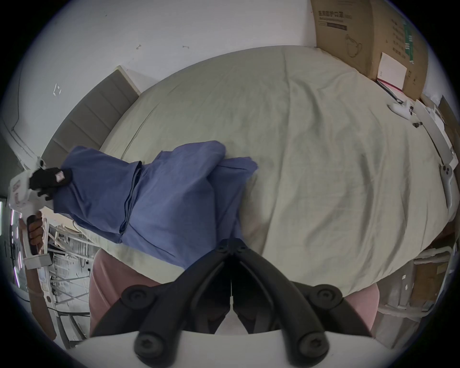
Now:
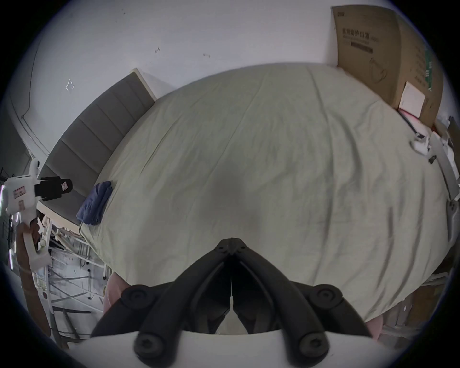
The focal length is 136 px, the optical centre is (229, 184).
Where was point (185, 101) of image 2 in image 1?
[164, 91]
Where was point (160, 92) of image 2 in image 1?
[144, 86]
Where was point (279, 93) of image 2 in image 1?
[246, 71]
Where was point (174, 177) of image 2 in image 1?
[148, 151]
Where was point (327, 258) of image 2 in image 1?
[284, 203]
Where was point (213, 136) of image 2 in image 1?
[182, 113]
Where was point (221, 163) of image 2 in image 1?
[185, 131]
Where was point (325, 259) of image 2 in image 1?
[281, 204]
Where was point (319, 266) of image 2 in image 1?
[275, 211]
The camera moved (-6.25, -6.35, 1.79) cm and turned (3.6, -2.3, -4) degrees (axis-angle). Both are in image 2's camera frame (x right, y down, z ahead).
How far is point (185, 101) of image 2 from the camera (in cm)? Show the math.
Same point in image 1: (164, 91)
Lens distortion: too large to triangulate
Estimated depth ≈ 57.3 cm
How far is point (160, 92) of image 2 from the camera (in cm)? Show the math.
Same point in image 1: (144, 86)
Lens distortion: too large to triangulate
Estimated depth ≈ 90.6 cm
